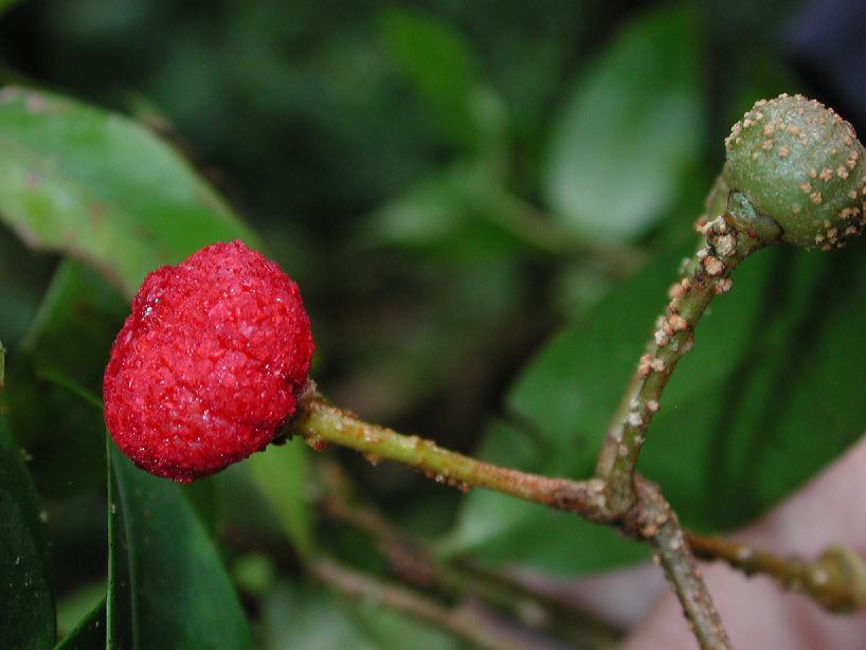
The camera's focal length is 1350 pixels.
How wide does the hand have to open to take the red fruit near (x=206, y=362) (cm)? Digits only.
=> 1.4
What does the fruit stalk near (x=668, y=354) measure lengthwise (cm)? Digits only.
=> 1.8
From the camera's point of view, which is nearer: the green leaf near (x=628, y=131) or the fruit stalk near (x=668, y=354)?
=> fruit stalk
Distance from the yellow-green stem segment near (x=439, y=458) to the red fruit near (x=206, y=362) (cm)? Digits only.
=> 1.4
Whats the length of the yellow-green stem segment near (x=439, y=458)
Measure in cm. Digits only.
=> 1.8
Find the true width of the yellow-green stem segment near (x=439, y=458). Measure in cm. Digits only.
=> 0.2
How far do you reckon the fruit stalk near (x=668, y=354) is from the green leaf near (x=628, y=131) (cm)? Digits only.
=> 9.9
